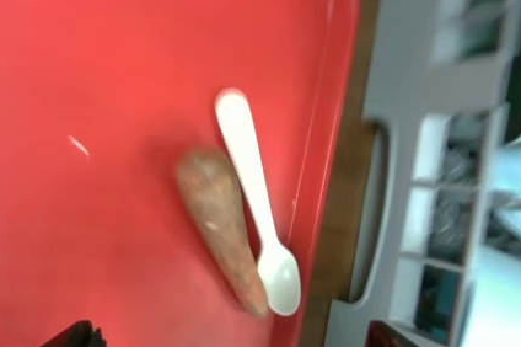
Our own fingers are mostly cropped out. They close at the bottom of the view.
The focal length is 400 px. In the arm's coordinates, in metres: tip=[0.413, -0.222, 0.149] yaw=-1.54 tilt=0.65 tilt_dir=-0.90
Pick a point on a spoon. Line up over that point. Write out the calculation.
Spoon: at (278, 267)
Going straight down, the gripper lands at: (93, 239)
Offset right in the image: about 0.121 m
Offset up in the image: about -0.029 m
Image right, in the arm's axes = (cos(yaw), sin(yaw)) = (cos(-1.54), sin(-1.54)) = (0.031, -1.000)
Image up, in the arm's axes = (-sin(yaw), cos(yaw)) = (1.000, 0.031)
Move = offset right * image right + offset up * image up = 0.121 * (0.031, -1.000) + (-0.029) * (1.000, 0.031) = (-0.025, -0.122) m
Target = tip + move = (0.413, -0.222) + (-0.025, -0.122) = (0.388, -0.344) m
Distance to move = sqrt((-0.025)^2 + (-0.122)^2) = 0.125 m
Already lined up (within 0.02 m)? 0.125 >= 0.02, so no
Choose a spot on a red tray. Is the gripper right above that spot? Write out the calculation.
Red tray: at (30, 86)
Going straight down, the gripper lands at: (93, 239)
Offset right in the image: about -0.030 m
Offset up in the image: about 0.081 m
Image right, in the arm's axes = (cos(yaw), sin(yaw)) = (cos(-1.54), sin(-1.54)) = (0.031, -1.000)
Image up, in the arm's axes = (-sin(yaw), cos(yaw)) = (1.000, 0.031)
Move = offset right * image right + offset up * image up = -0.030 * (0.031, -1.000) + 0.081 * (1.000, 0.031) = (0.080, 0.033) m
Target = tip + move = (0.413, -0.222) + (0.080, 0.033) = (0.493, -0.189) m
Distance to move = sqrt(0.080^2 + 0.033^2) = 0.087 m
Lined up (within 0.02 m)? 0.087 >= 0.02, so no
